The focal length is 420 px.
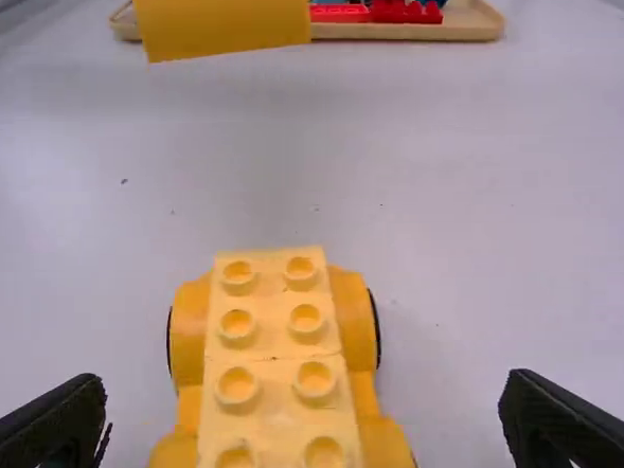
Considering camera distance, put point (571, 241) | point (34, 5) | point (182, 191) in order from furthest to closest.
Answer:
point (34, 5)
point (182, 191)
point (571, 241)

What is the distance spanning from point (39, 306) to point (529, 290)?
0.619ft

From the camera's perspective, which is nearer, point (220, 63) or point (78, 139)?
point (78, 139)

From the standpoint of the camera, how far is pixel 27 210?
7.75 inches

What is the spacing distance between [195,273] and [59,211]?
84 mm

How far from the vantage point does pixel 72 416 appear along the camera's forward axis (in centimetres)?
8.1

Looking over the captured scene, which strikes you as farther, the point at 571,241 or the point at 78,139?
the point at 78,139

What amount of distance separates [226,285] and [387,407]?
6.4 centimetres

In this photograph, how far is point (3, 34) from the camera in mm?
400

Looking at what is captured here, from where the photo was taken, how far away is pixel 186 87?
1.010 ft

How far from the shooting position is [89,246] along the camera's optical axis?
17.8 centimetres

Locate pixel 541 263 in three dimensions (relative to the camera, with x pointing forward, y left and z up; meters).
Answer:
(0.175, -0.096, -0.012)

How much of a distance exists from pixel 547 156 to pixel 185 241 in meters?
0.20

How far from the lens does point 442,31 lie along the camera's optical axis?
383 mm

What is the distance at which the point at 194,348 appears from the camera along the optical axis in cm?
10.6

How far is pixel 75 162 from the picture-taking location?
22.9 cm

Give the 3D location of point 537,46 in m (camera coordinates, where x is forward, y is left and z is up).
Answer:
(0.390, -0.209, 0.174)

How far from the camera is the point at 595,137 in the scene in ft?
0.85

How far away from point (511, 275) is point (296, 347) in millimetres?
113

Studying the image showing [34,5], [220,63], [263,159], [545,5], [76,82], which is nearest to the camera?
[263,159]

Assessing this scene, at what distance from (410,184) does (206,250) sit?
0.357 ft

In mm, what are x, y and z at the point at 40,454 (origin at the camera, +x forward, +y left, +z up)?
(71, 48, -39)

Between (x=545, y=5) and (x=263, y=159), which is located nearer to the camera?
(x=263, y=159)
